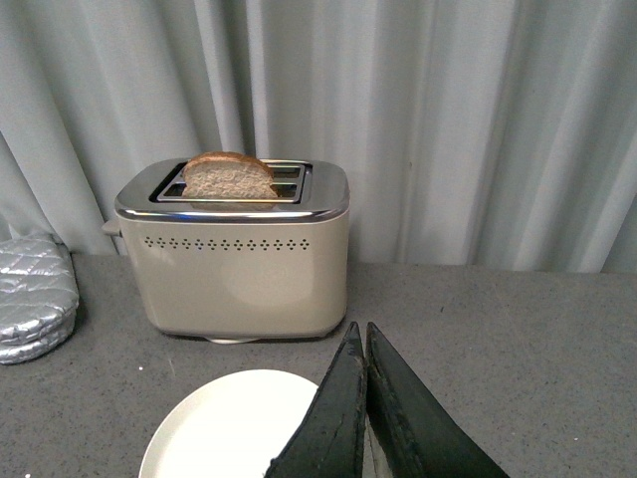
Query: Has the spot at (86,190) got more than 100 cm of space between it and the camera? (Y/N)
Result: N
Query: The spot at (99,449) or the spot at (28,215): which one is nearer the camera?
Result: The spot at (99,449)
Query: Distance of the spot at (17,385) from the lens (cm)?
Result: 43.7 cm
